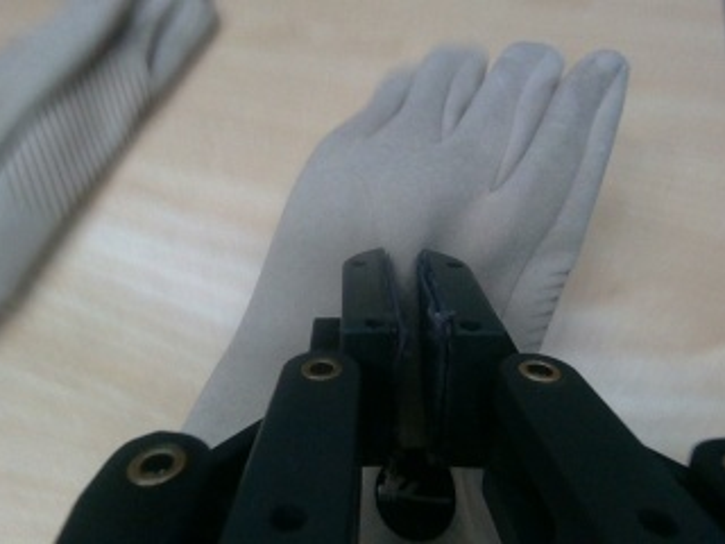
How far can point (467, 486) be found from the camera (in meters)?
0.079

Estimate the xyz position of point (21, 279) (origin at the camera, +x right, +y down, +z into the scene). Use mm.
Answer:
(-113, 3, 159)

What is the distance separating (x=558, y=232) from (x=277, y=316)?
0.066m

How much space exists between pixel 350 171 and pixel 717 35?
21.1 cm

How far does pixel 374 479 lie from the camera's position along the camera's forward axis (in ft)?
0.263

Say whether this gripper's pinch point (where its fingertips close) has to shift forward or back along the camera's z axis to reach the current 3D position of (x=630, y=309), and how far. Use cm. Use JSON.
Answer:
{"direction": "forward", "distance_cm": 4.0}

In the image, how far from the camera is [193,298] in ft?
0.511

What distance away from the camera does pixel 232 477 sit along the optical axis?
55mm

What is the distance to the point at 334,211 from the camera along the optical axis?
11.6cm

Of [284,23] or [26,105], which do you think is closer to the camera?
[26,105]

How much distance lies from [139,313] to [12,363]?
38 millimetres

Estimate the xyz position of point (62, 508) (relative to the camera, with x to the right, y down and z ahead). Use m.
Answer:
(-0.077, 0.061, 0.124)

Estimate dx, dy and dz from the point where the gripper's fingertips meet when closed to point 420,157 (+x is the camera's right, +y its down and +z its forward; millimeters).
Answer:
(8, -34, 8)

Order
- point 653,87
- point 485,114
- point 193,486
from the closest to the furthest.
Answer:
point 193,486
point 485,114
point 653,87

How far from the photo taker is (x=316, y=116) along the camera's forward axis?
0.652 ft

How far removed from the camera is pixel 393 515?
78 mm

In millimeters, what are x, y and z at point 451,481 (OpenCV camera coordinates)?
(14, 33, 78)

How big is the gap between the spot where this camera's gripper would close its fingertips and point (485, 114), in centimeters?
5.6

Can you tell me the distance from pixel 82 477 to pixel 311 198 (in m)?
0.095

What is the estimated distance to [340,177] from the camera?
4.83 inches

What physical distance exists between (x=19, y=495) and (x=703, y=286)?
0.678 feet

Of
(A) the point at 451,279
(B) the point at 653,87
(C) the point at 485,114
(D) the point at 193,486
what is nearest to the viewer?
(D) the point at 193,486

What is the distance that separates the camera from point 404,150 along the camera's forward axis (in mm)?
123

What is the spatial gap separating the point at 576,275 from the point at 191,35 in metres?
0.188

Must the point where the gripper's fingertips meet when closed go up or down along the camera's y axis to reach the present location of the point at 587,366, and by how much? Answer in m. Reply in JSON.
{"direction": "down", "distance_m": 0.021}

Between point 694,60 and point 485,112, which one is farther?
point 694,60

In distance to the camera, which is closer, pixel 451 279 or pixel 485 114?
pixel 451 279
